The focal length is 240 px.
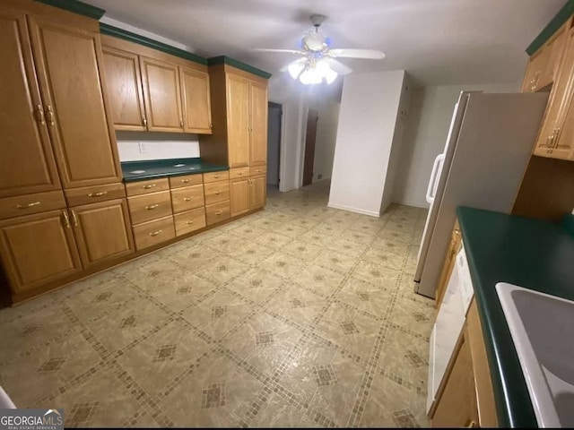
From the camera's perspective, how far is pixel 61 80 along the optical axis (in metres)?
1.74

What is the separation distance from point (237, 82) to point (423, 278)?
3025 millimetres

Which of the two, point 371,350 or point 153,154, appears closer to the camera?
point 371,350

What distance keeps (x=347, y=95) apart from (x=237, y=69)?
5.87ft

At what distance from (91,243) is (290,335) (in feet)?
6.12

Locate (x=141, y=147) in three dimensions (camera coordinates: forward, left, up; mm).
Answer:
(2729, 1664, 773)

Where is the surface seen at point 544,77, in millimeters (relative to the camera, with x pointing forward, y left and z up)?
(1748, -1887, 1007)

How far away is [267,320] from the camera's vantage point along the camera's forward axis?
1.72 meters

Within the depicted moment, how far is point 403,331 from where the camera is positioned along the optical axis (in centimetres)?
166

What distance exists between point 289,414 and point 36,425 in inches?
40.8

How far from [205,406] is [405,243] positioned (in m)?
2.77

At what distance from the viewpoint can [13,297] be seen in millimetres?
1754

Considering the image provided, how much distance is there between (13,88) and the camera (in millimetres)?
1556

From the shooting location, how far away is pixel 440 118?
4199 millimetres

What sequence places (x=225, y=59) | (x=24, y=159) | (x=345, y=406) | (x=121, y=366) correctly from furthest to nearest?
(x=225, y=59) > (x=24, y=159) > (x=121, y=366) > (x=345, y=406)

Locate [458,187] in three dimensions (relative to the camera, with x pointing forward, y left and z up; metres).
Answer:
(1.79, -1.29, 0.21)

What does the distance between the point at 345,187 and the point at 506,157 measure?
2650 millimetres

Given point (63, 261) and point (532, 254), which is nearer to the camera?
point (532, 254)

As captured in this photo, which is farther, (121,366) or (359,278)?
(359,278)

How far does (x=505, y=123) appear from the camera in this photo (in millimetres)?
1592

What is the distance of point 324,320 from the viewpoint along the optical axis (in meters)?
1.74

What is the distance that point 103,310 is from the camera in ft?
5.74

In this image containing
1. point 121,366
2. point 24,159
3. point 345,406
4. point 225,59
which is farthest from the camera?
point 225,59
